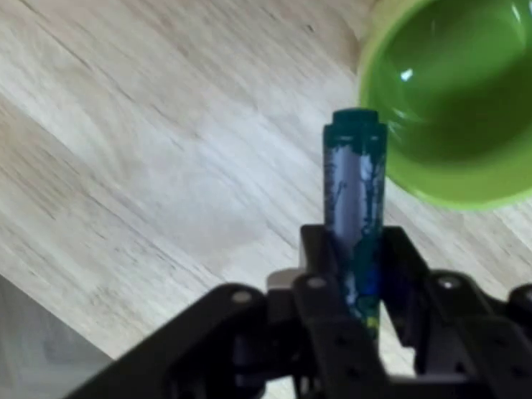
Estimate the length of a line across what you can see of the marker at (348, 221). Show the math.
Physical size ≈ 1.8 cm
Edge pixels: (324, 221), (383, 223)
Size in the image = √((383 - 324)² + (223 - 221)²) = 59 px
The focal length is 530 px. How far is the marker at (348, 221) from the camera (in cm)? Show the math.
Distance = focal length · physical size / size in the image = 530 · 1.8 / 59 = 16.2 cm
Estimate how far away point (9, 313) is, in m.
1.35
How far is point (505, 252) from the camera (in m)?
0.31
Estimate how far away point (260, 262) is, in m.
0.34
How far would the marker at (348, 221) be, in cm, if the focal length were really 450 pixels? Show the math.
Distance = focal length · physical size / size in the image = 450 · 1.8 / 59 = 13.7 cm
